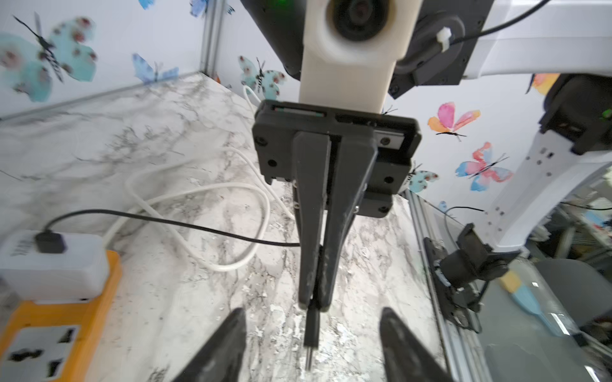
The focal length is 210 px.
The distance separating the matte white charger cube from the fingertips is 0.191 m.
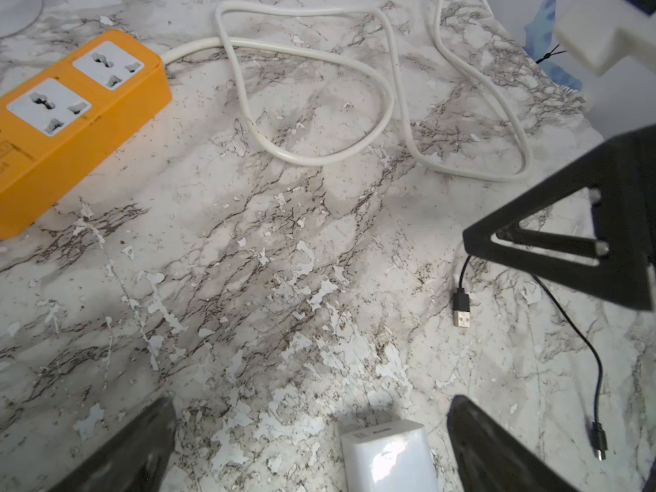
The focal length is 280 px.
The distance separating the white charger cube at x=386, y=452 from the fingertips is 0.101 m.
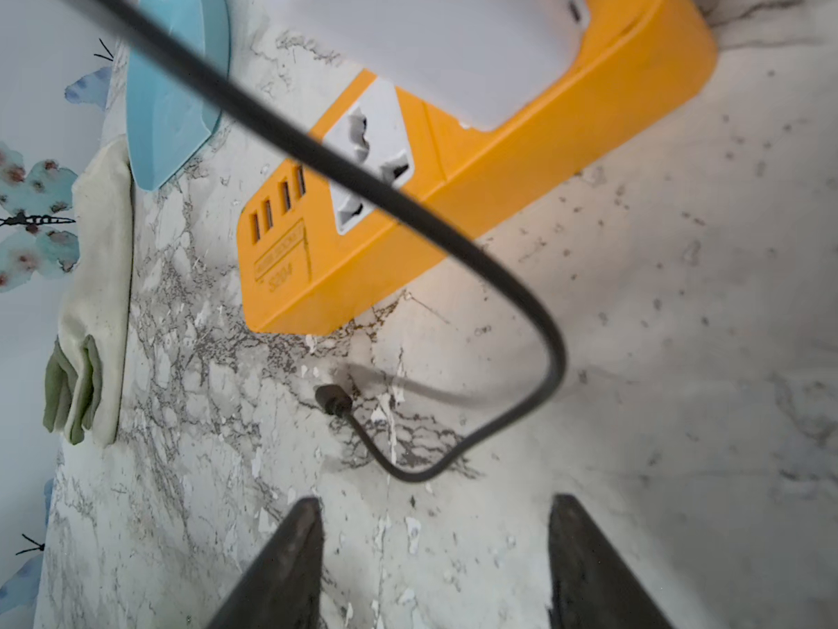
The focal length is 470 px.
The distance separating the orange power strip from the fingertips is 0.072 m.
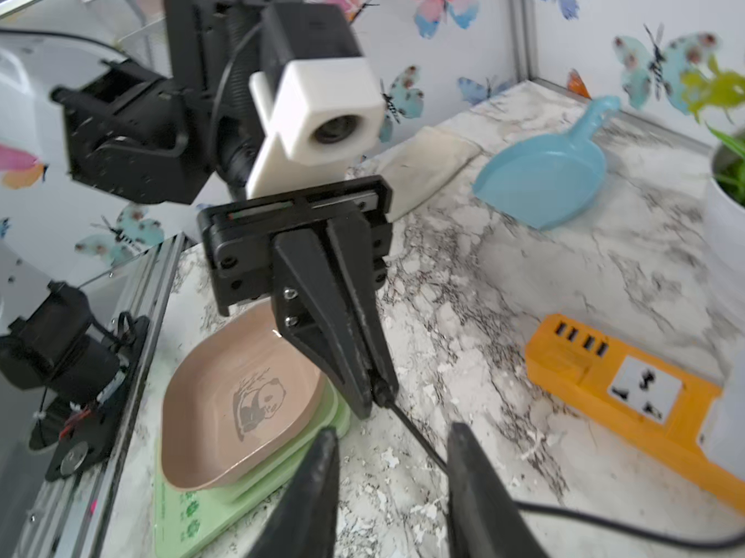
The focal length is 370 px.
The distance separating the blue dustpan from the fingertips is 0.439 m.
